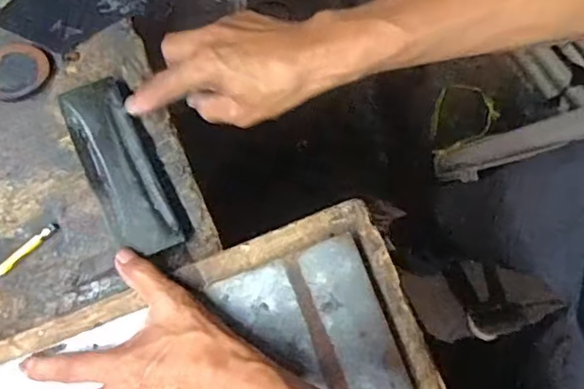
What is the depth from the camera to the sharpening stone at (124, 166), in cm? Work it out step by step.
Opposite edges: (87, 84), (161, 252)
Actual span parallel to the image plane ≈ 14.8 cm
Apparent span = √((161 - 87)² + (252 - 84)²) = 184 px
Focal length ≈ 560 px
Depth = focal length × actual span / apparent span = 560 × 14.8 / 184 = 45.0 cm
